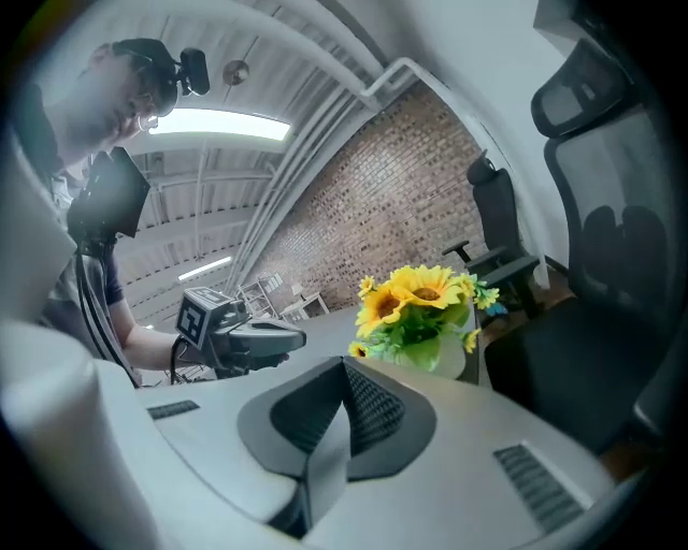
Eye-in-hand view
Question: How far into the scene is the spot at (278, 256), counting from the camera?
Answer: 349.7cm.

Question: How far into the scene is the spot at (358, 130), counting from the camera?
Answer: 162.1cm.

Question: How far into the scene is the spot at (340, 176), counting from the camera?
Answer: 200.5cm.

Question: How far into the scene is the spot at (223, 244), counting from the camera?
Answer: 347.6cm.

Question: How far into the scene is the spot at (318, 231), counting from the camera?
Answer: 256.6cm.

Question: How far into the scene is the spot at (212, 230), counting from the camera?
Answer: 231.9cm.

